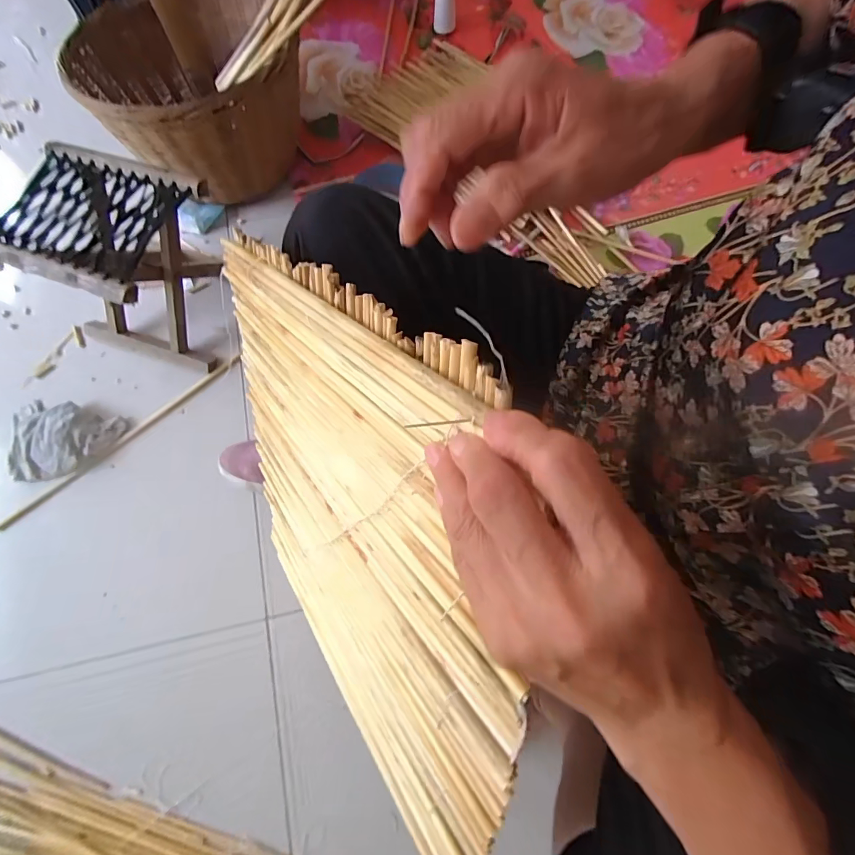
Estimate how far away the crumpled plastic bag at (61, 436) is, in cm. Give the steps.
Edges: (12, 427), (130, 427)
True span ≈ 20.5 cm
Span in the image = 130 - 12 = 118 px
Focal length ≈ 430 px
Depth = focal length · true span / span in the image = 430 · 20.5 / 118 = 74.7 cm
